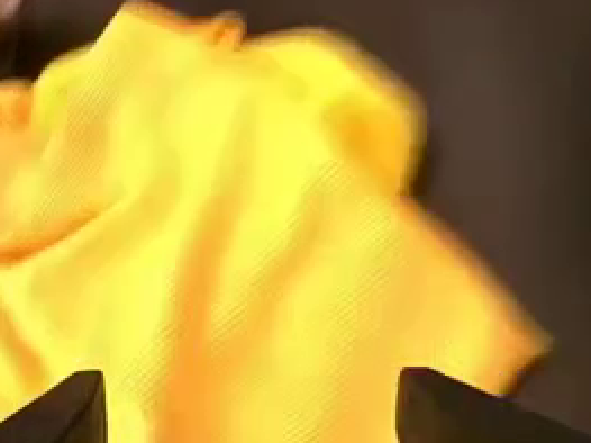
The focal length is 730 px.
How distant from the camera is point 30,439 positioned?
7.4 centimetres

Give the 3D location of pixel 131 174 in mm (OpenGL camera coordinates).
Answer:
(-60, 17, -263)

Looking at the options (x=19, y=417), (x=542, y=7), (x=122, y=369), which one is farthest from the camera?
(x=542, y=7)

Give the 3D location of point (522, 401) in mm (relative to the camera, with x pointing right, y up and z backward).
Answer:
(63, -51, -213)

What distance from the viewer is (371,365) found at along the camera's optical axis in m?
0.22

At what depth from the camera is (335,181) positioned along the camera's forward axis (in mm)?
238

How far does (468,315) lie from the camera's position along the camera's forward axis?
216 mm

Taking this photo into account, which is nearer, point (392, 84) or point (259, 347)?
point (259, 347)

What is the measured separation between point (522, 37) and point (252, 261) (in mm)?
122

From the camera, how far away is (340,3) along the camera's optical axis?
0.30 metres

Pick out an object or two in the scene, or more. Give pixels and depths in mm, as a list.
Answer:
- big yellow towel (221,255): 231 mm

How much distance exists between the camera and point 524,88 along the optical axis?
257 mm

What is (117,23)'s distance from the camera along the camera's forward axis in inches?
11.87

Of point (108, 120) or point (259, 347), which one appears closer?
point (259, 347)

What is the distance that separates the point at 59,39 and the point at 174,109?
0.464 feet

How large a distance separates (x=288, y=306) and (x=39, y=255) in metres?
0.09

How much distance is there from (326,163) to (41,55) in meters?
0.21

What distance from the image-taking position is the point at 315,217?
9.21 inches
